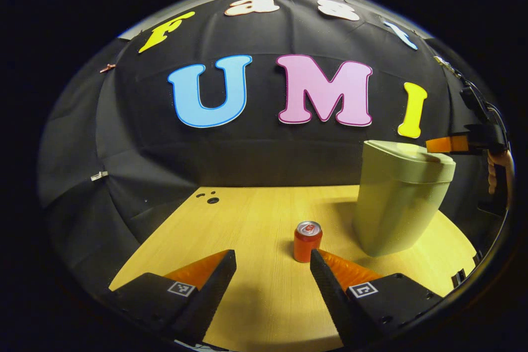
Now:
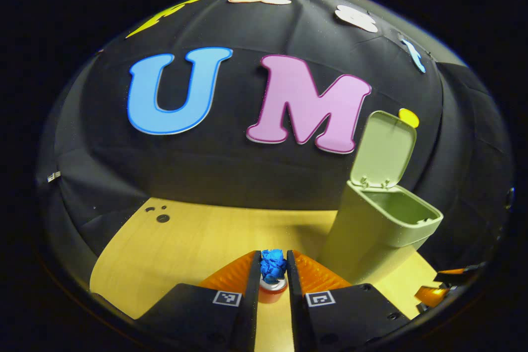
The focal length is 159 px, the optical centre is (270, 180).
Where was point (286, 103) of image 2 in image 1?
[305, 90]
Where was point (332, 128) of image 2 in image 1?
[348, 106]
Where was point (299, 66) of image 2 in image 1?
[307, 60]
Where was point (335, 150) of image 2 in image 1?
[355, 123]
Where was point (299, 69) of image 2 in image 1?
[308, 63]
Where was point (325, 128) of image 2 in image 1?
[341, 106]
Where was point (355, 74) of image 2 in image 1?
[354, 59]
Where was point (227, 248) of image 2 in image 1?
[271, 216]
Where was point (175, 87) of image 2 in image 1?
[213, 89]
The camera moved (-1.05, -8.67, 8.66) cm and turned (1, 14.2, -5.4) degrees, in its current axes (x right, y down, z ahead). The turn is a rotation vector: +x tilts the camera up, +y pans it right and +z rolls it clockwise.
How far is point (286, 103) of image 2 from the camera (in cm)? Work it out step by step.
Same point in image 1: (305, 90)
Lens distortion: too large to triangulate
Estimated depth ≈ 39.2 cm
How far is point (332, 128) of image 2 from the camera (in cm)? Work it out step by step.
Same point in image 1: (348, 106)
Lens distortion: too large to triangulate
Estimated depth ≈ 43.3 cm
